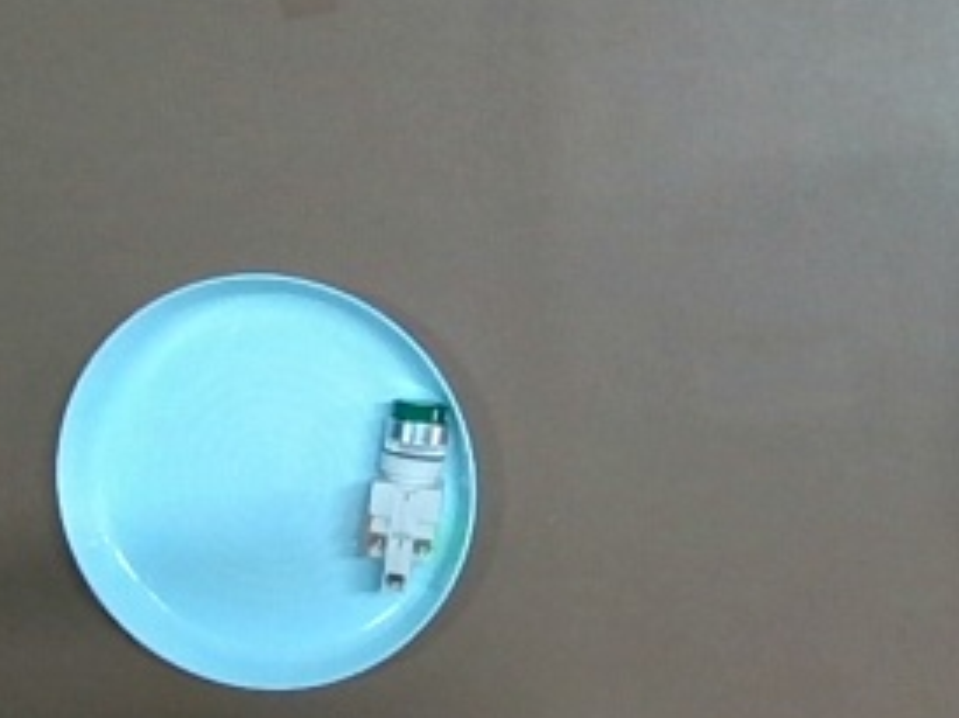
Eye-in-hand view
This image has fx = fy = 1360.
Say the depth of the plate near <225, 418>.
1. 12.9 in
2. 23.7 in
2
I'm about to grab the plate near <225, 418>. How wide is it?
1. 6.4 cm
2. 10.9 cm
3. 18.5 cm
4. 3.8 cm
3
